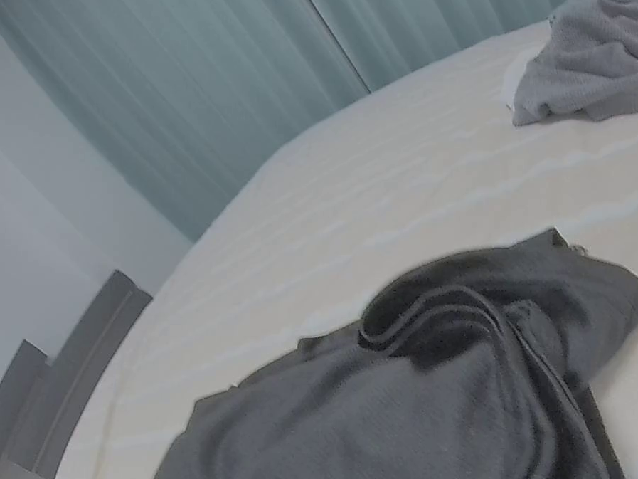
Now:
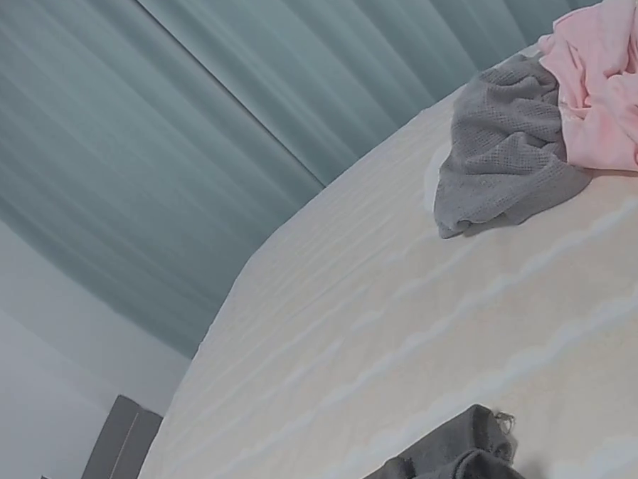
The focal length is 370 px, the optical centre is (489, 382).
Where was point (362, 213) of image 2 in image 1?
[421, 109]
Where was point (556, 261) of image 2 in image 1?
[636, 148]
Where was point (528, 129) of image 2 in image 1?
[626, 42]
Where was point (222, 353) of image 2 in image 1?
[242, 223]
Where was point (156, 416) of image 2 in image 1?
[147, 295]
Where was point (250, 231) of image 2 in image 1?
[286, 127]
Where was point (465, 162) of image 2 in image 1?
[560, 55]
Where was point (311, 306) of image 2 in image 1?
[356, 176]
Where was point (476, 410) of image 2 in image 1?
[553, 234]
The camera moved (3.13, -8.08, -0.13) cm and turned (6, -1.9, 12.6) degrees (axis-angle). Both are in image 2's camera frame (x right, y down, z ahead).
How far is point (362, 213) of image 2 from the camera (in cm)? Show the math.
In image 1: (421, 109)
Lens distortion: too large to triangulate
Depth by eye ≈ 59.4 cm
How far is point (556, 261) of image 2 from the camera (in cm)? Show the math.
In image 1: (636, 148)
Lens distortion: too large to triangulate
Depth by eye ≈ 24.3 cm
